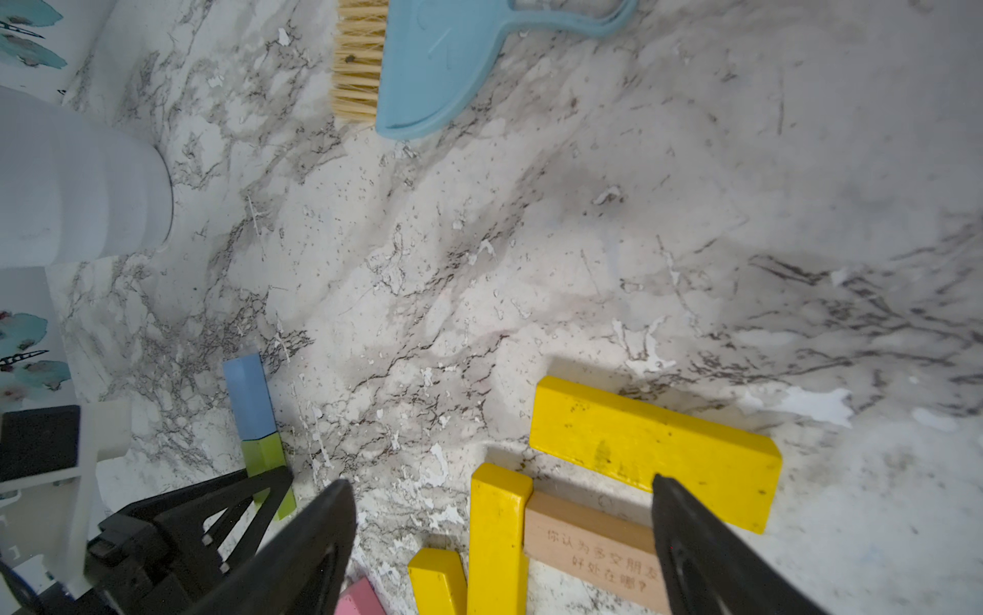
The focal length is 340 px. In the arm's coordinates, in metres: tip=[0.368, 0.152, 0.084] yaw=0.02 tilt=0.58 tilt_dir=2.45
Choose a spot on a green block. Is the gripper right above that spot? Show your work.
Green block: at (261, 451)
Spot straight below the gripper: (560, 414)
Gap right in the picture ≈ -0.232 m
Gap up in the picture ≈ -0.072 m
Picture right, in the arm's axes = (cos(yaw), sin(yaw)) = (cos(0.02), sin(0.02)) = (1.000, 0.020)
Picture up, in the arm's axes = (-sin(yaw), cos(yaw)) = (-0.020, 1.000)
Move = gap right × picture right + gap up × picture up = -0.232 × (1.000, 0.020) + (-0.072) × (-0.020, 1.000) = (-0.231, -0.077) m
New position = tip + move = (0.368, 0.152) + (-0.231, -0.077) = (0.137, 0.075) m
Distance to move = √((-0.231)² + (-0.077)²) = 0.243 m
Lined up (within 0.02 m)? 0.243 ≥ 0.02, so no
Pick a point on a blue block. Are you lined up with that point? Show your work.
Blue block: at (243, 370)
Spot straight below the gripper: (560, 414)
Gap right in the picture ≈ -0.246 m
Gap up in the picture ≈ -0.014 m (measured in the arm's xy plane; from this camera angle, the point appears above the landing spot)
Picture right, in the arm's axes = (cos(yaw), sin(yaw)) = (cos(0.02), sin(0.02)) = (1.000, 0.020)
Picture up, in the arm's axes = (-sin(yaw), cos(yaw)) = (-0.020, 1.000)
Move = gap right × picture right + gap up × picture up = -0.246 × (1.000, 0.020) + (-0.014) × (-0.020, 1.000) = (-0.246, -0.019) m
New position = tip + move = (0.368, 0.152) + (-0.246, -0.019) = (0.122, 0.133) m
Distance to move = √((-0.246)² + (-0.019)²) = 0.247 m
Lined up (within 0.02 m)? 0.247 ≥ 0.02, so no
